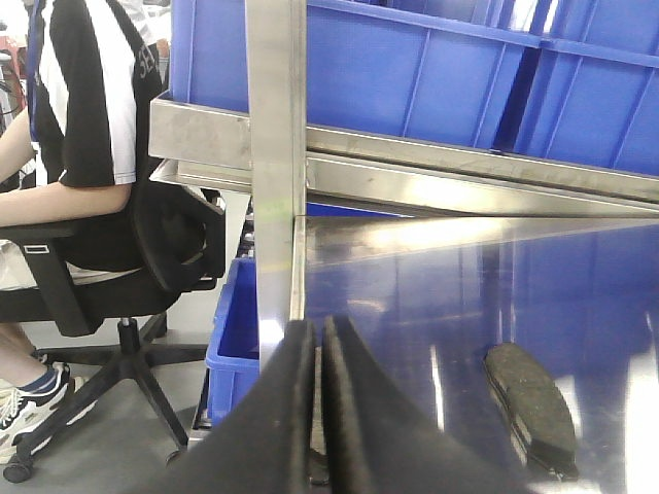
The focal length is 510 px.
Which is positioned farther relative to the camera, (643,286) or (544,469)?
(643,286)

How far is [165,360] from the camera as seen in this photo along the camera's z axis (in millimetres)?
1385

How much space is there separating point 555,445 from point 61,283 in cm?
89.7

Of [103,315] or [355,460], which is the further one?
[103,315]

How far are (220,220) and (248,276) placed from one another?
0.175 meters

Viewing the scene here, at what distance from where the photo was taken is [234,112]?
0.621 m

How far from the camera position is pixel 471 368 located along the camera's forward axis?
1.223ft

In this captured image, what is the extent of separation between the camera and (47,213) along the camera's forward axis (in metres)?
0.879

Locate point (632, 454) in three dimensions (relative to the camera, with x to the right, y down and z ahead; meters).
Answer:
(0.189, 0.137, 0.305)

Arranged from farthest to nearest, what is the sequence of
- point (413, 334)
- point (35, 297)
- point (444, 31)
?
point (35, 297)
point (444, 31)
point (413, 334)

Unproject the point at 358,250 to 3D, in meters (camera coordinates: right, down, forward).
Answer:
(0.045, 0.026, 0.542)

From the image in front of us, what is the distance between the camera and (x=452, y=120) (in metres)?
0.683

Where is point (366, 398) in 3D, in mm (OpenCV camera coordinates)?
(8, 27, 80)

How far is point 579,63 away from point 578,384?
1.513 ft

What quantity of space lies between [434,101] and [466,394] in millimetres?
431

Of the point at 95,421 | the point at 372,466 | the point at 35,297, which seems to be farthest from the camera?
the point at 95,421

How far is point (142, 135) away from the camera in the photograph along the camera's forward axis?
0.930m

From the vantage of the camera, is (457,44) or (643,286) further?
(457,44)

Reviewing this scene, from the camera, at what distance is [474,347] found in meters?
0.395

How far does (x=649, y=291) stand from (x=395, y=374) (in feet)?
0.953

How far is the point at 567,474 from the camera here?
11.50 inches

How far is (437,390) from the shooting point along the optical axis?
350mm

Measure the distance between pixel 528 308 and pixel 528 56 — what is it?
1.296ft
